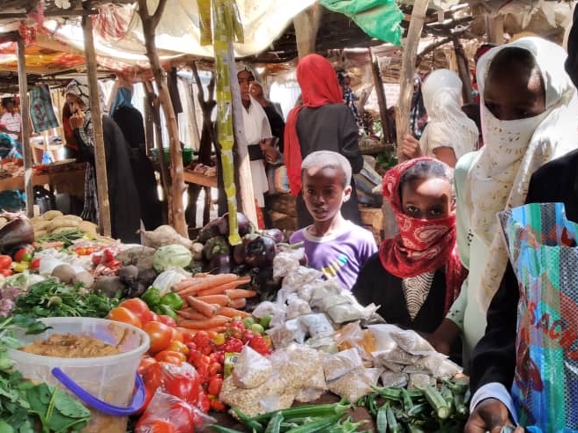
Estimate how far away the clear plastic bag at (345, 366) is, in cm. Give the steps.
Edge pixels: (324, 370), (360, 355)
Actual size ≈ 14.1 cm
Size in pixels = √((360 − 324)² + (370 − 355)²) = 39 px
Focal length ≈ 670 px
Distance = focal length × actual size ÷ size in pixels = 670 × 14.1 ÷ 39 = 242.2 cm
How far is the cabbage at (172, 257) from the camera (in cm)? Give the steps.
Edge pixels: (152, 259), (193, 254)
Actual size ≈ 21.6 cm
Size in pixels = √((193 − 152)² + (259 − 254)²) = 41 px
Distance = focal length × actual size ÷ size in pixels = 670 × 21.6 ÷ 41 = 353.0 cm
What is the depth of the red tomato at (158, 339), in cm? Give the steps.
Edge pixels: (155, 320), (155, 354)
Actual size ≈ 13.3 cm
Size in pixels = 354 − 320 = 34 px
Distance = focal length × actual size ÷ size in pixels = 670 × 13.3 ÷ 34 = 262.1 cm
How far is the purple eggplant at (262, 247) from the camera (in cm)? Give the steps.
Edge pixels: (260, 232), (260, 267)
Actual size ≈ 18.2 cm
Size in pixels = 267 − 232 = 35 px
Distance = focal length × actual size ÷ size in pixels = 670 × 18.2 ÷ 35 = 348.4 cm
